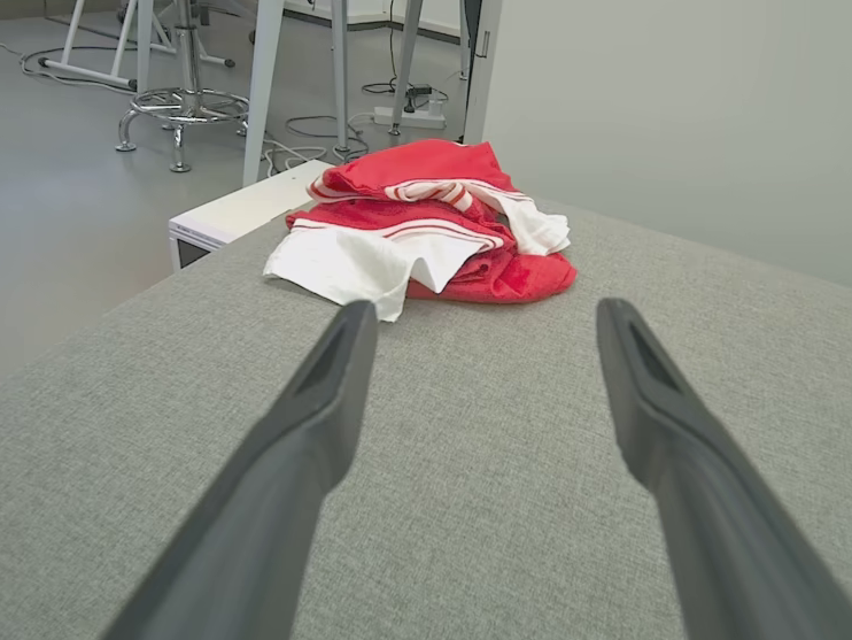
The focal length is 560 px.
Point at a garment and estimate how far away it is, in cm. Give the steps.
Location: (401, 237)
Edge pixels: (276, 249), (541, 212)
Span in pixels = √((541 − 276)² + (249 − 212)²) = 268 px
Actual span ≈ 18.4 cm
Distance = focal length × actual span ÷ span in pixels = 560 × 18.4 ÷ 268 = 38.4 cm
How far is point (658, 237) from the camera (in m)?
0.504
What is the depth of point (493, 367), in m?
0.316
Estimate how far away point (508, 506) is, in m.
0.248
